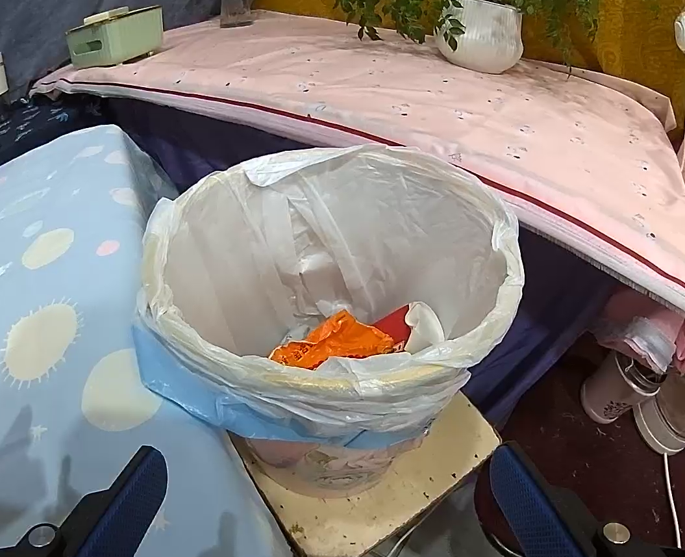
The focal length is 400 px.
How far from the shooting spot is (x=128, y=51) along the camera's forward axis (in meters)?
0.635

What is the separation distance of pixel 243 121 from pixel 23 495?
0.415 metres

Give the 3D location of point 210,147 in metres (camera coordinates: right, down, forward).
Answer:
(-0.253, -0.262, 0.729)

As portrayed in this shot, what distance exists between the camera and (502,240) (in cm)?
26.2

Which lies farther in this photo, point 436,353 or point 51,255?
point 51,255

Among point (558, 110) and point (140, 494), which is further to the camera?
point (558, 110)

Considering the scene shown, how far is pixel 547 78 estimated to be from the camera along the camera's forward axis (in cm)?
67.5

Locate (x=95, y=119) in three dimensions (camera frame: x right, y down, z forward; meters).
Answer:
(-0.547, -0.382, 0.738)

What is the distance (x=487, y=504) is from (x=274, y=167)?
1.413 ft

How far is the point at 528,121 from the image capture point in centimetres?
43.3

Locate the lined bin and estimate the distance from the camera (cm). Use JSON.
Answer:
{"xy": [489, 264], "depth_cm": 27.2}

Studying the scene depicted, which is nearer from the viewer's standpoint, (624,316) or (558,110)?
(624,316)

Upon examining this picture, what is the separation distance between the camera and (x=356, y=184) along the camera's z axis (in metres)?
0.360

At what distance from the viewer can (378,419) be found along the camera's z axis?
0.644ft

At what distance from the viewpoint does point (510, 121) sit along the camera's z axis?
0.422 meters

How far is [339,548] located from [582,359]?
45.4 cm

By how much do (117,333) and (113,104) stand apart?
0.804 m

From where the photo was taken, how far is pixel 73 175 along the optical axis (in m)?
0.366
